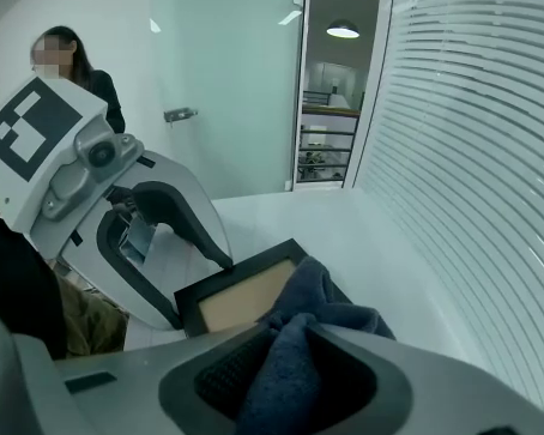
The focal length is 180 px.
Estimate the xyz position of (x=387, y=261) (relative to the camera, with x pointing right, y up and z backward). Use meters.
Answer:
(0.119, -0.044, -0.159)

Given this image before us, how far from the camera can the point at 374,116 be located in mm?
437

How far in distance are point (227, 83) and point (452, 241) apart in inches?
54.51

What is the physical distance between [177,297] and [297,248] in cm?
10.9

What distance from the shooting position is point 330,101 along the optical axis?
8.751ft

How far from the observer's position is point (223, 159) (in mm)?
1349

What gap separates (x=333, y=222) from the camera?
8.17 inches

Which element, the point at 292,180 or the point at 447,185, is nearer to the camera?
the point at 447,185

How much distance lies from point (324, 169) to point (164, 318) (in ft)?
7.290

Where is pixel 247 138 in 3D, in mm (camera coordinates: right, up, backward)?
(-188, 590, -1302)

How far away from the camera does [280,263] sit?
0.148 meters

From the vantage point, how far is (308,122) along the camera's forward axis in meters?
1.794

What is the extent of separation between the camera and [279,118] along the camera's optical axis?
1.261m

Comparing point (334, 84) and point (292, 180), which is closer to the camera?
point (292, 180)

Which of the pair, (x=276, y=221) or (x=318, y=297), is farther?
(x=276, y=221)

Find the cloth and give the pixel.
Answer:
(279, 414)

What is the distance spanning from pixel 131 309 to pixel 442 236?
0.483 metres

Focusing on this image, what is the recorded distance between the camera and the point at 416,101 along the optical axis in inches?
11.93
